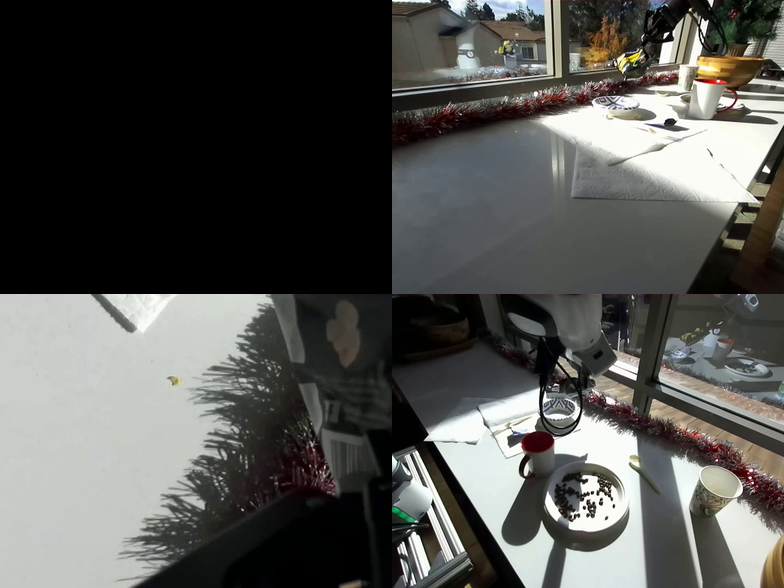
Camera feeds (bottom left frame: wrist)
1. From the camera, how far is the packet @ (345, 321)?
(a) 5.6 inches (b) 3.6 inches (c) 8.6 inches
(a) 5.6 inches
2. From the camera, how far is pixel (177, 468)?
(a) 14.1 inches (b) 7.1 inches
(a) 14.1 inches
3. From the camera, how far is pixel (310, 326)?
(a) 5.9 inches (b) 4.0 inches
(a) 5.9 inches
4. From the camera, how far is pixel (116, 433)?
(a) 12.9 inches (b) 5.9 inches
(a) 12.9 inches
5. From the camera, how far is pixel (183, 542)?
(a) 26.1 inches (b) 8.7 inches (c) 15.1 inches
(c) 15.1 inches
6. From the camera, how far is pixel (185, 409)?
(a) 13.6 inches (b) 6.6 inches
(a) 13.6 inches
